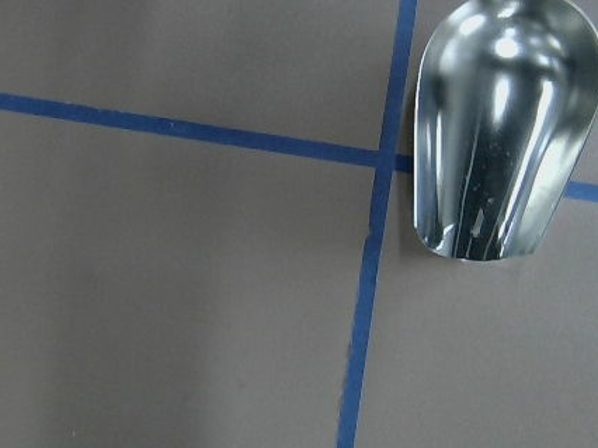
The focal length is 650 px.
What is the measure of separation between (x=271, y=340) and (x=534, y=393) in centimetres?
15.3

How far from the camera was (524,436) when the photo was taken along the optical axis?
1.271 ft

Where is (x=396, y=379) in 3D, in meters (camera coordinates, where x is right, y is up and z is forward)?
(0.055, -0.088, 0.382)

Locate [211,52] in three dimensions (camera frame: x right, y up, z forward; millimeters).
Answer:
(-52, 101, 375)

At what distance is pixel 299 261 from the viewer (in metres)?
0.378

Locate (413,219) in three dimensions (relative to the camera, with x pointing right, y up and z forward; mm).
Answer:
(66, 3, 383)

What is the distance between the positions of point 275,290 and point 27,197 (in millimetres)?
154

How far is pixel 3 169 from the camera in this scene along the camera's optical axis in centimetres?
36.7

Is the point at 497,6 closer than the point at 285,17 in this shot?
Yes

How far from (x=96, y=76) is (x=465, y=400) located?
284mm

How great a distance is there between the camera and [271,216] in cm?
37.7

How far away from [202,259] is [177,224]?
0.025m

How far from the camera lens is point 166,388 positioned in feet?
1.225

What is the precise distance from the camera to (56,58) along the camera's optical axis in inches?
14.52

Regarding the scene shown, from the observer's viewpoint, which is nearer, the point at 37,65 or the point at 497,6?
the point at 497,6

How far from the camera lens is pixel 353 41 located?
381 millimetres

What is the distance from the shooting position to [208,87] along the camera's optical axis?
37.5 cm

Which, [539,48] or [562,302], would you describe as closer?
[539,48]

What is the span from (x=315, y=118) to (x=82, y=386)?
0.204 metres

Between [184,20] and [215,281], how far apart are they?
15.5 cm

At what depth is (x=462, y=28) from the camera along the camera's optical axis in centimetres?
35.0
